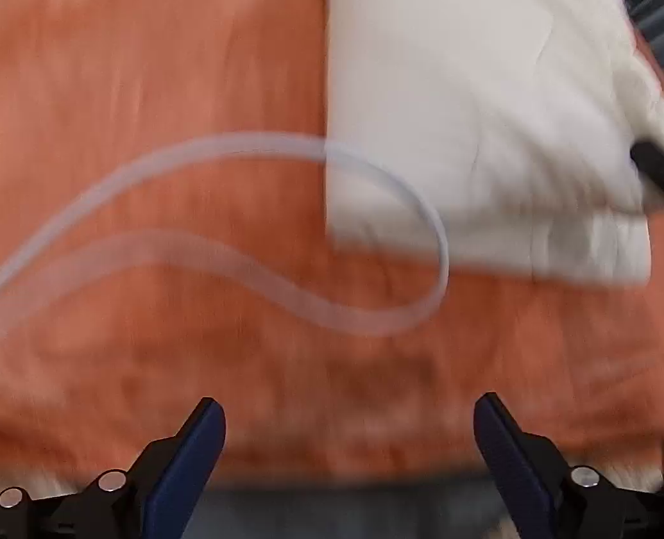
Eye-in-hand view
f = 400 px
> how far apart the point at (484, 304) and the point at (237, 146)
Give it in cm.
about 18.8 centimeters
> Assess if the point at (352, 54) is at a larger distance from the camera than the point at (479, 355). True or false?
false
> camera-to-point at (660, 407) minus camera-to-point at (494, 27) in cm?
about 16.9 centimeters
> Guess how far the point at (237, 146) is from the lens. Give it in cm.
about 21.7 centimeters
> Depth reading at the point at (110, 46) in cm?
about 20.3 centimeters
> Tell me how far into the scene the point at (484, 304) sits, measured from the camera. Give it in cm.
about 25.4 centimeters
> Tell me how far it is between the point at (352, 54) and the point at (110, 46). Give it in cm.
about 16.4 centimeters
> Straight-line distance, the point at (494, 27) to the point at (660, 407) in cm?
about 45.6 centimeters
